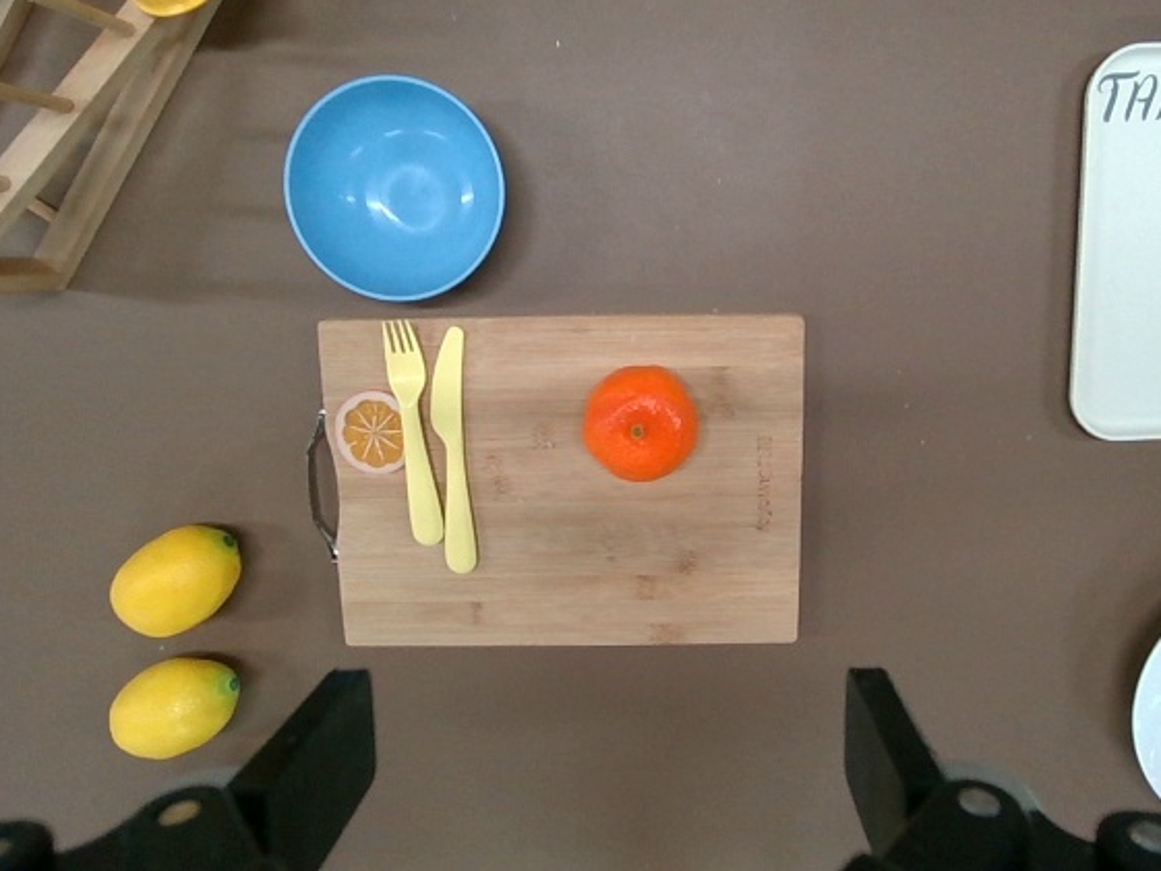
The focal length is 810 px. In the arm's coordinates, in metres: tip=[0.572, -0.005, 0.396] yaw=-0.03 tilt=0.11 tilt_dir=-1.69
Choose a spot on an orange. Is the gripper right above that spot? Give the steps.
Orange: pixel (640, 425)
Spot straight below the gripper: (651, 371)
Error right in the picture: about -0.007 m
Error up in the picture: about -0.028 m
Picture right, in the arm's axes = (cos(yaw), sin(yaw)) = (cos(-0.03), sin(-0.03)) = (1.000, -0.030)
Picture up, in the arm's axes = (-sin(yaw), cos(yaw)) = (0.030, 1.000)
Move = error right * picture right + error up * picture up = -0.007 * (1.000, -0.030) + (-0.028) * (0.030, 1.000) = (-0.008, -0.028) m
New position = tip + move = (0.572, -0.005) + (-0.008, -0.028) = (0.564, -0.033) m
Length of the move = sqrt((-0.008)^2 + (-0.028)^2) = 0.029 m
Lined up (within 0.02 m)? 0.029 >= 0.02, so no
